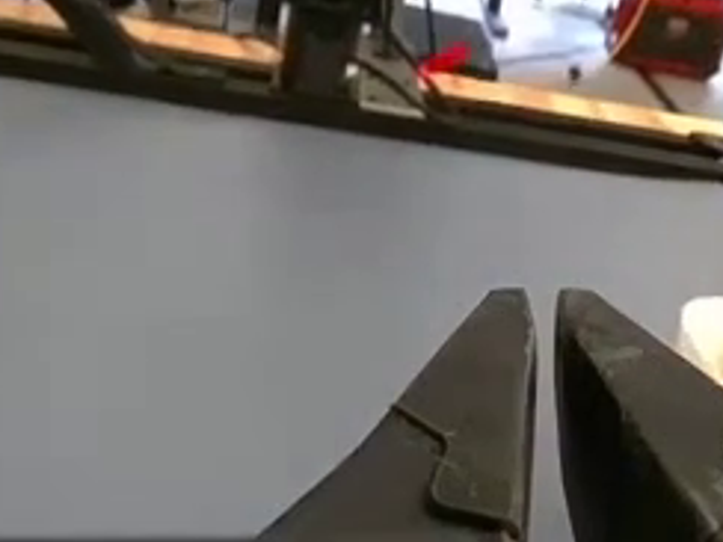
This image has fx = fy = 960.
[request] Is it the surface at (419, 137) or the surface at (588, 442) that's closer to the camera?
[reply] the surface at (588, 442)
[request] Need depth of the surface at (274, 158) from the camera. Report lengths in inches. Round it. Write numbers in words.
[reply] twenty-six inches
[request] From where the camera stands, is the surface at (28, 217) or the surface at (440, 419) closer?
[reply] the surface at (440, 419)
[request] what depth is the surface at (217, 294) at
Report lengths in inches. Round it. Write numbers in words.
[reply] twenty inches
